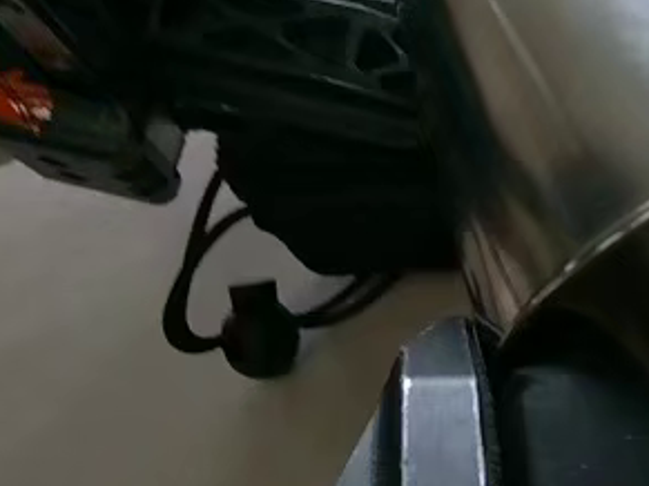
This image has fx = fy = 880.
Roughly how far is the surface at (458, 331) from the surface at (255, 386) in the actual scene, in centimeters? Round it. approx. 10 cm
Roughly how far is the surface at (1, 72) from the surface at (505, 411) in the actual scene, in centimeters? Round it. approx. 12 cm
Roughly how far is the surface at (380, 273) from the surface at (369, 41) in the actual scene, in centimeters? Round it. approx. 5 cm
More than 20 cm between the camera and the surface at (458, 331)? no
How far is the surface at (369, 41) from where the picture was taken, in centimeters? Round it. approx. 15 cm
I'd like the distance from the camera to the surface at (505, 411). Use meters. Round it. approx. 0.07 m
